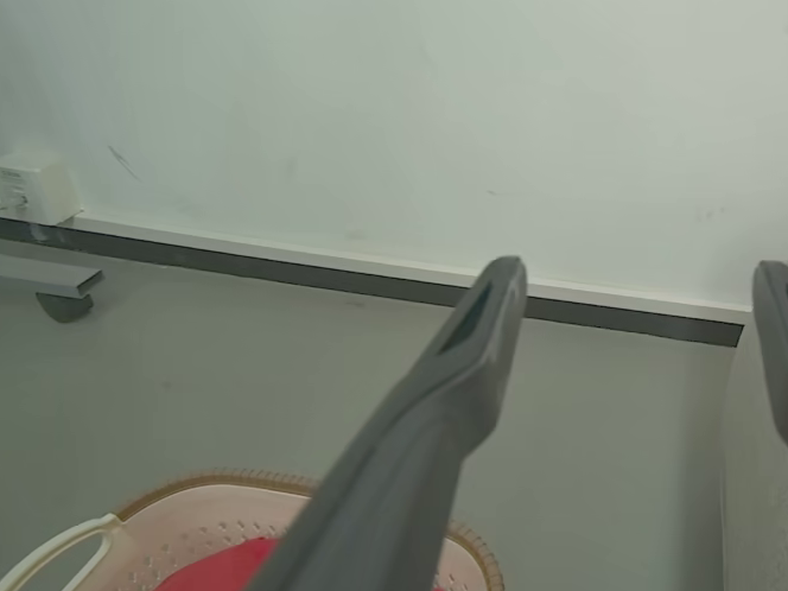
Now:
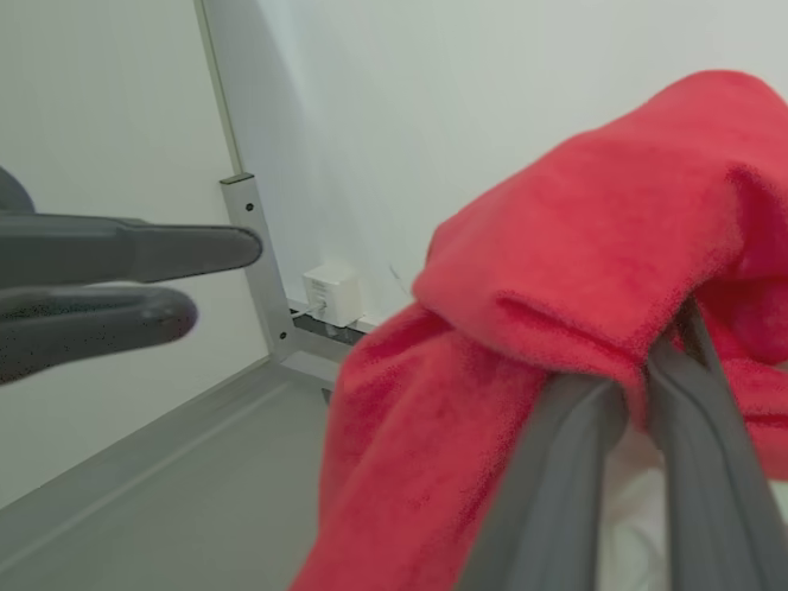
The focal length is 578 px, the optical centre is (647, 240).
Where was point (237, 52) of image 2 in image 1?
out of view
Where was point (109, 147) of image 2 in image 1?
out of view
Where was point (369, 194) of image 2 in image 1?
[66, 53]
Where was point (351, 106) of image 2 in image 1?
out of view
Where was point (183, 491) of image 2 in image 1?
out of view
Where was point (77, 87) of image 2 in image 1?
out of view
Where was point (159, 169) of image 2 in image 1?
out of view
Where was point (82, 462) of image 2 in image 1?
out of view
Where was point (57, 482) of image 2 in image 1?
out of view
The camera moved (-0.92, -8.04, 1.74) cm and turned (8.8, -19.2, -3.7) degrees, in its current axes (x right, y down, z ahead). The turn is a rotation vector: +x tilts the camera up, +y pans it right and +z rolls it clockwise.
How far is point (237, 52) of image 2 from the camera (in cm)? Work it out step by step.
Same point in image 1: out of view, so can't triangulate
Estimated depth ≈ 97.8 cm
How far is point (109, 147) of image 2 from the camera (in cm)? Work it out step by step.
Same point in image 1: out of view, so can't triangulate
Estimated depth ≈ 70.1 cm
